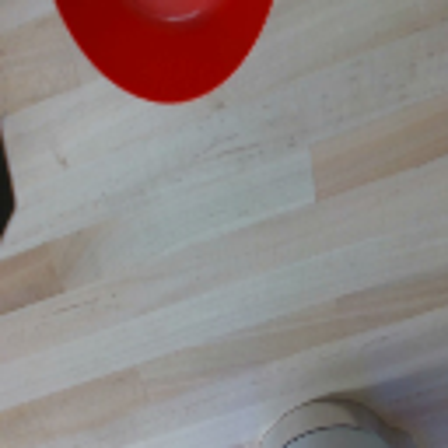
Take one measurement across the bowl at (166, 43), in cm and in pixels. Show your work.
Real size ≈ 8.7 cm
Opposite edges: (82, 50), (250, 50)
Apparent size = 250 - 82 = 168 px
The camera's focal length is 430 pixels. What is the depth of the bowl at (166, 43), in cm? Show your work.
Distance = focal length * real size / apparent size = 430 * 8.7 / 168 = 22.3 cm
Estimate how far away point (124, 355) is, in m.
0.352
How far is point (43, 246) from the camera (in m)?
0.311
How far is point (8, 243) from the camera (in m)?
0.310
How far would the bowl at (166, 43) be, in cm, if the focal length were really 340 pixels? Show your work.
Distance = focal length * real size / apparent size = 340 * 8.7 / 168 = 17.6 cm
